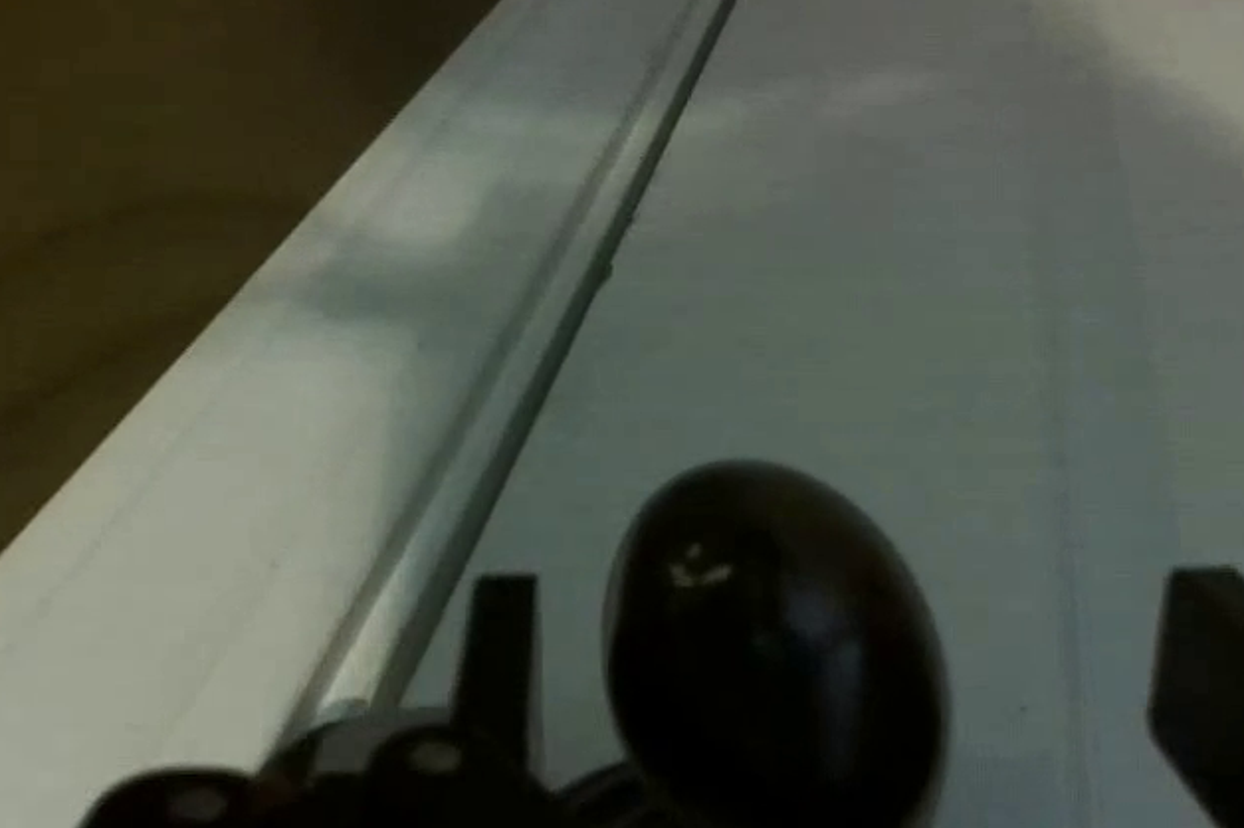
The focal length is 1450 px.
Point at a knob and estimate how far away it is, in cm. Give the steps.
Pixel: (775, 670)
Opposite edges: (633, 757), (925, 611)
Size in pixels = √((925 - 633)² + (757 - 611)²) = 326 px
True size ≈ 3.6 cm
Depth = focal length · true size / size in pixels = 1450 · 3.6 / 326 = 16.0 cm
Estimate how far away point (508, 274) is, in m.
0.342
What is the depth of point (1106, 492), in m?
0.294
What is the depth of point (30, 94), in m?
0.432
